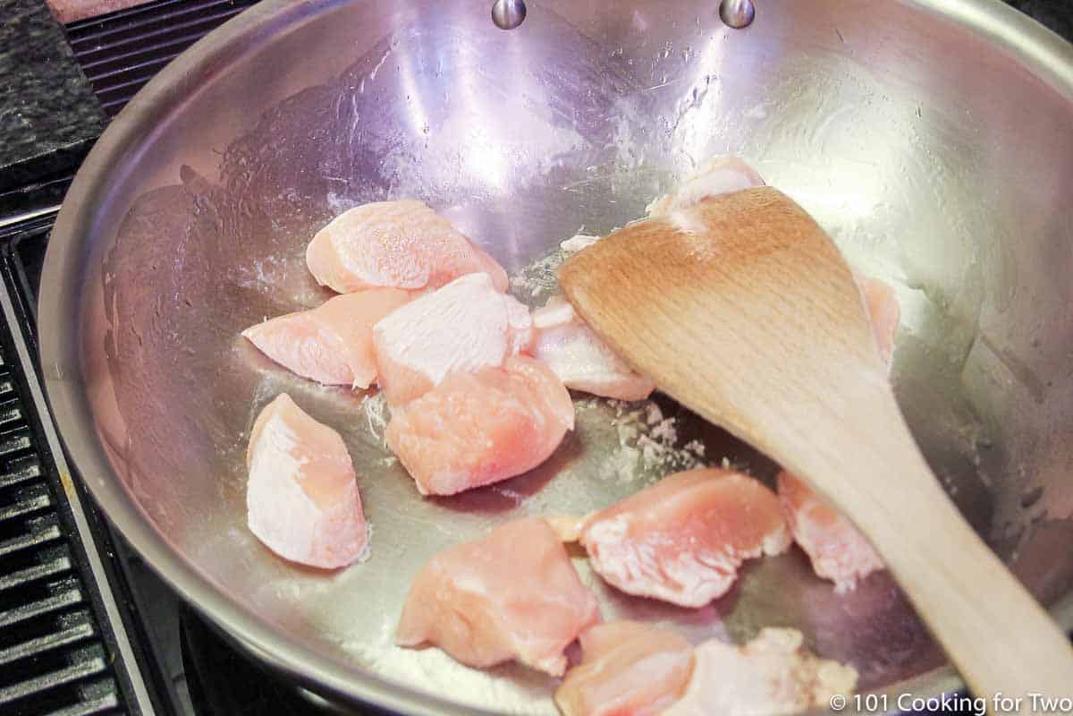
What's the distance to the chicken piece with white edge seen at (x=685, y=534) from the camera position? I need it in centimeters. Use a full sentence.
The distance between the lens and the chicken piece with white edge seen at (x=685, y=534) is 36 centimetres.
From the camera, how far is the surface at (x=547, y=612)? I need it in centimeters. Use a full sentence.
Looking through the camera, the surface at (x=547, y=612) is about 34 centimetres away.
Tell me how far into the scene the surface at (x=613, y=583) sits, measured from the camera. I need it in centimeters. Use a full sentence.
From the lens, the surface at (x=613, y=583) is about 36 centimetres away.
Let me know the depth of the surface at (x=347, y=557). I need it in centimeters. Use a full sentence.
In camera coordinates, the surface at (x=347, y=557) has a depth of 37 centimetres.
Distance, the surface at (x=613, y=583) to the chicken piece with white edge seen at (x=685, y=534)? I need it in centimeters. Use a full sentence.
The surface at (x=613, y=583) and the chicken piece with white edge seen at (x=685, y=534) sit about 2 centimetres from each other.
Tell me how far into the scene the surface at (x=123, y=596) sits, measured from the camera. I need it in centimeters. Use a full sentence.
The surface at (x=123, y=596) appears at a camera distance of 35 centimetres.
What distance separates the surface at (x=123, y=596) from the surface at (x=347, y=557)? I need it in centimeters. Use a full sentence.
In the real scene, the surface at (x=123, y=596) and the surface at (x=347, y=557) are separated by 5 centimetres, point to point.
